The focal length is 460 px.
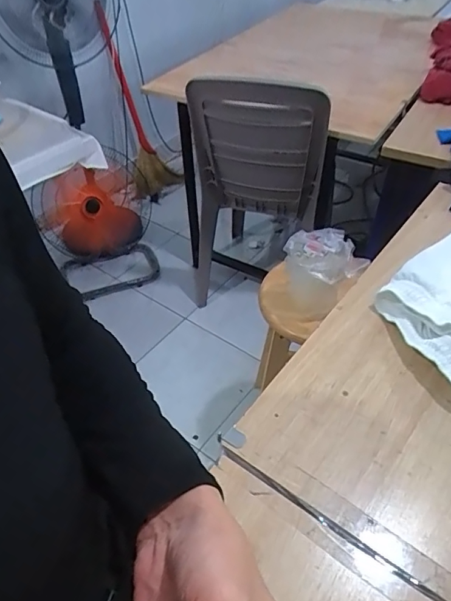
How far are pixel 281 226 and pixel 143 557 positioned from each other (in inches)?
87.37

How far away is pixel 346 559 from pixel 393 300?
0.39 metres

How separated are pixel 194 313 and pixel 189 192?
0.49 m

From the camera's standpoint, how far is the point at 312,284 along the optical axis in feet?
3.37

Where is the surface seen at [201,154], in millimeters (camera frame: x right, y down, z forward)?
(-82, -495, 1573)

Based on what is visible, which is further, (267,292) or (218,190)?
(218,190)

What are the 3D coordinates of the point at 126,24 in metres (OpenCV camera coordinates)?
(-0.515, -1.437, 2.421)

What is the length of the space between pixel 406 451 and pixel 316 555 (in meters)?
0.17

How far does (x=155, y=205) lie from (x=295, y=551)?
2.39 metres

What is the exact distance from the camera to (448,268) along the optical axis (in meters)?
0.80

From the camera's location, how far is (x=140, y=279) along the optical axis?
2159mm

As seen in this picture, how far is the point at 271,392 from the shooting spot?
627 millimetres

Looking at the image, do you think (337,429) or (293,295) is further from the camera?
(293,295)

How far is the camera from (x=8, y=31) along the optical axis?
163.5cm

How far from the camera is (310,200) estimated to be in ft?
5.30

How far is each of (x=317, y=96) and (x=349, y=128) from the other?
0.14 metres

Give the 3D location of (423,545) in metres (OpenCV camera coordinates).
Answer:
(0.210, 0.260, 0.490)

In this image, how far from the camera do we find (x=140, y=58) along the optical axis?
8.260 ft

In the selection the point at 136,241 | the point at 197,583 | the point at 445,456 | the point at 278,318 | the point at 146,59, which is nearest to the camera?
the point at 197,583

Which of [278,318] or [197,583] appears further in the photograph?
[278,318]

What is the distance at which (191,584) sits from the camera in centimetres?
22.3

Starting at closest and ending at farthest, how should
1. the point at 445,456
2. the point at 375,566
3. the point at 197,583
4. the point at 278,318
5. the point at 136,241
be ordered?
1. the point at 197,583
2. the point at 375,566
3. the point at 445,456
4. the point at 278,318
5. the point at 136,241

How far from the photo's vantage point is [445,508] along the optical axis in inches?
20.39
